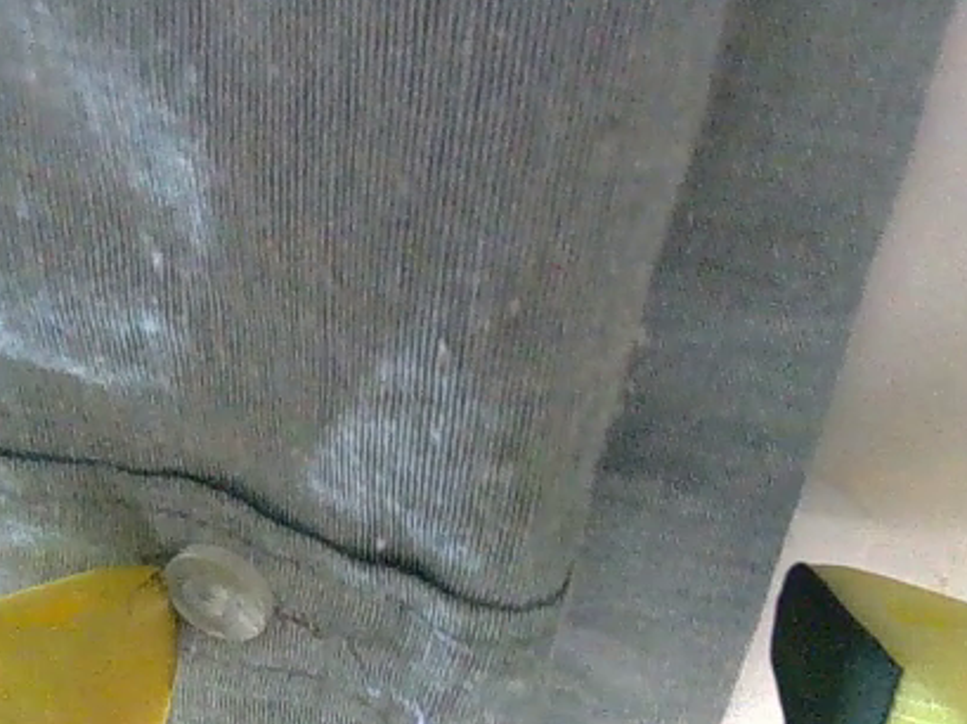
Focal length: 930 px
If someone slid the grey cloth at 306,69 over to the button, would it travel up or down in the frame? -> down
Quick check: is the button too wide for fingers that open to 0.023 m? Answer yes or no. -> no
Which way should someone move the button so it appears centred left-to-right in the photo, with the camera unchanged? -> right
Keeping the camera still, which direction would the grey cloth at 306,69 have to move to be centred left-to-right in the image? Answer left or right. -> right
